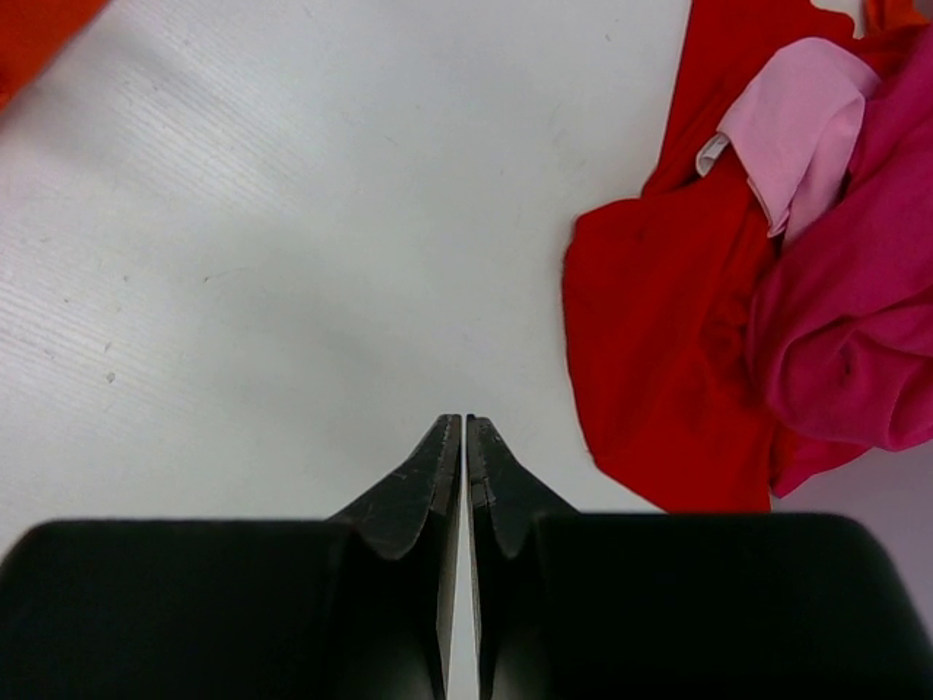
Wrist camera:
fingertip distance (the pale pink cloth at 792,127) = 10.6 inches.
